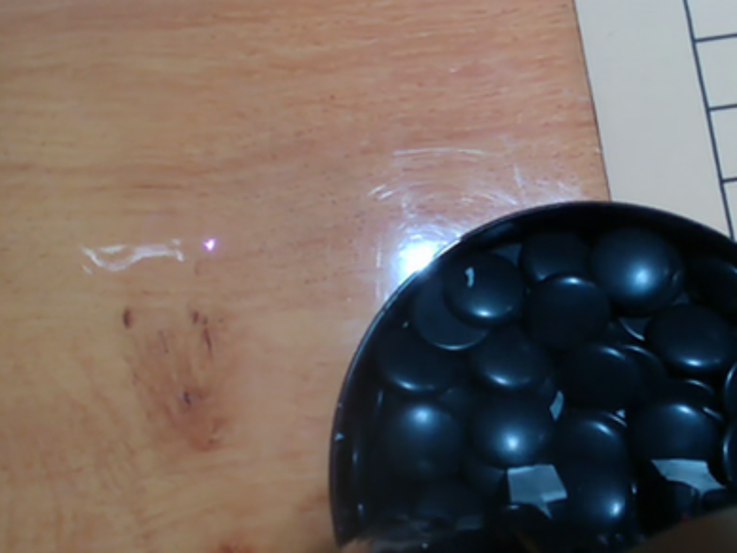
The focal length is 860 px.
how far is it the spot at (709, 27) to the wooden table at (216, 160)
A rough figure will do. Don't use digits.
Six inches.

13 inches — is the round bowl at (377, 358) closer than that to the camera?
Yes.

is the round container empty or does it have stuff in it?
it has lots of stuff in it.

depth of the wooden table at (216, 160)
A rough figure will do. Don't use digits.
Ten inches.

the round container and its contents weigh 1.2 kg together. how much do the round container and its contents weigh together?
together they weigh 1.2 kg.

Can you tell how far the spot at (525, 42) is from the camera? A rough figure will do. Don't use digits.
Ten inches.

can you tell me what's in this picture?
a round black container of shiny black pieces sits on a glossy wooden surface, next to a pale surface with dark lines.

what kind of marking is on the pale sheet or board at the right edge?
it has dark lines forming a grid.

